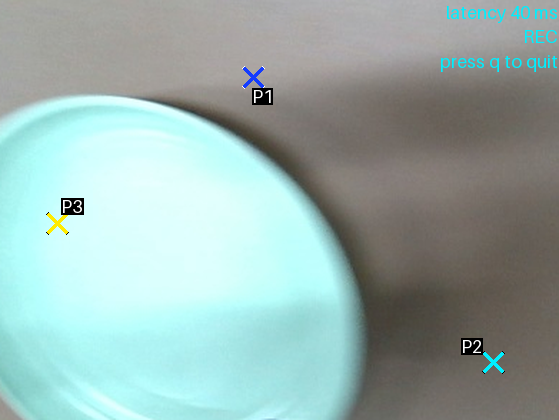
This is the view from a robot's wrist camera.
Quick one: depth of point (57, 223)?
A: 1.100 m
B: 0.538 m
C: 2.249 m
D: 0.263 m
D
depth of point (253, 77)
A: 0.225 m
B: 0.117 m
A
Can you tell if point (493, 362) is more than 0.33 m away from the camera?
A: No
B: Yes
A
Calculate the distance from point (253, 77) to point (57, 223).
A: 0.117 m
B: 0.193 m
A
